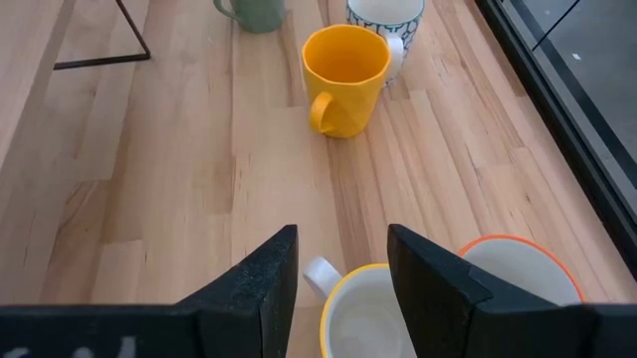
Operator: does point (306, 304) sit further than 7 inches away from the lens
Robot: Yes.
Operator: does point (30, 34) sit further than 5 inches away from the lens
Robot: Yes.
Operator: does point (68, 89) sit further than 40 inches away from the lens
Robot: No.
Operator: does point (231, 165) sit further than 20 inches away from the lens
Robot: No.
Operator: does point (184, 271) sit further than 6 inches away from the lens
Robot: Yes.
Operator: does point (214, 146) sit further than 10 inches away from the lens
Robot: Yes.
